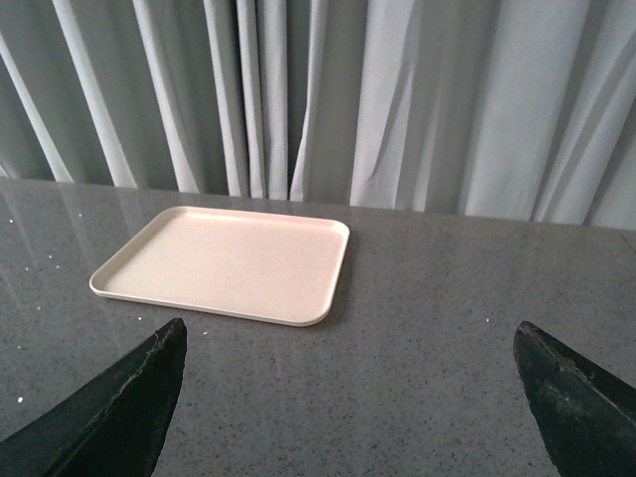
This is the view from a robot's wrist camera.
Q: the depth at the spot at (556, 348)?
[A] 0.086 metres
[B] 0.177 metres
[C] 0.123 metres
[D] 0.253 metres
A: A
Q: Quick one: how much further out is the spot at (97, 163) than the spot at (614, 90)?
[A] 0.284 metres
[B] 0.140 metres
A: A
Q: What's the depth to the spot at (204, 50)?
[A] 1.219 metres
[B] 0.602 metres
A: B
